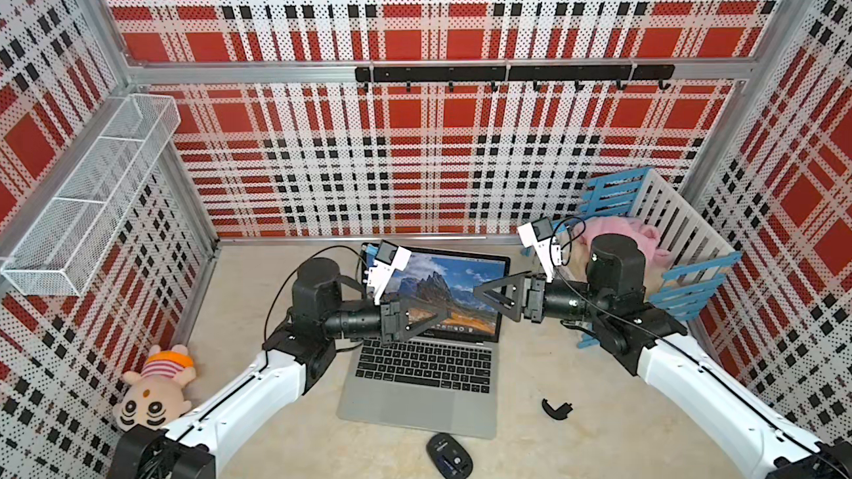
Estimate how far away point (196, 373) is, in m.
0.936
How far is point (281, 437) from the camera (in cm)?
90.4
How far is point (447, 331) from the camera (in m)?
1.021
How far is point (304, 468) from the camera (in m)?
0.875
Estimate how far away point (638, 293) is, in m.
0.620
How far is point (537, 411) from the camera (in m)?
0.946
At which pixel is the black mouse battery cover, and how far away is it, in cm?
(560, 413), 93.7 cm
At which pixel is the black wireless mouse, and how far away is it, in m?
(451, 457), 0.852 m
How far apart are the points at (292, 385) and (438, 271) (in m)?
0.452
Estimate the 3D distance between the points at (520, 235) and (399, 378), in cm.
43.7
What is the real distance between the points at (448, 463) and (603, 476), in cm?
28.1
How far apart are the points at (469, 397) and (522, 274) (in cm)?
38.7
